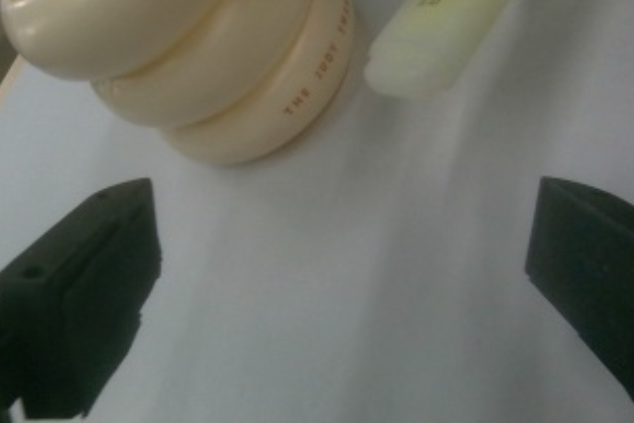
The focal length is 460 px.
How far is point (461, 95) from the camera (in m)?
0.157
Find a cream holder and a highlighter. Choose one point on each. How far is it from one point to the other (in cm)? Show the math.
Cream holder: at (160, 9), depth: about 12.4 cm
Highlighter: at (425, 47), depth: about 11.0 cm
Gap in the image plane: about 7.0 cm
Depth gap = 12.4 - 11.0 = 1.4 cm
Distance = sqrt(gap in the image plane^2 + depth gap^2) = sqrt(7.0^2 + 1.4^2) = 7.1 cm
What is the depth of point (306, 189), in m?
0.176
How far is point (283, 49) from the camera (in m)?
0.154
